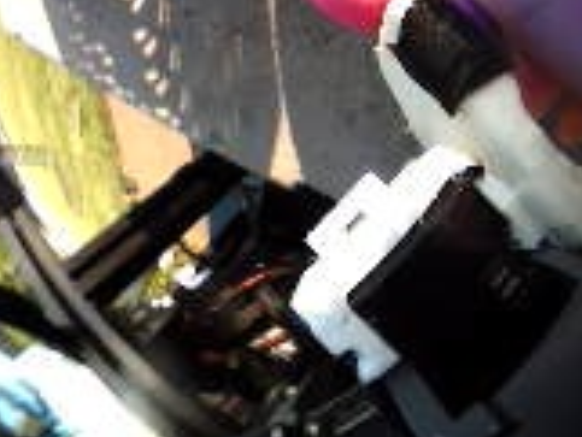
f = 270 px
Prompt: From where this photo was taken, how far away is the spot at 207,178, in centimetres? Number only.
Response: 31.1

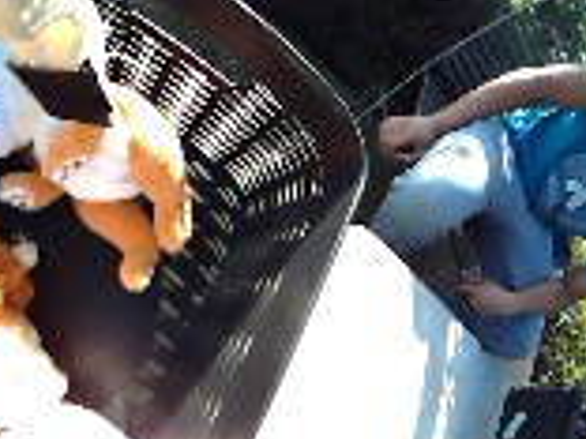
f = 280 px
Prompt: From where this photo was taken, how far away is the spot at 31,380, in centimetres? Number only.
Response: 10.1

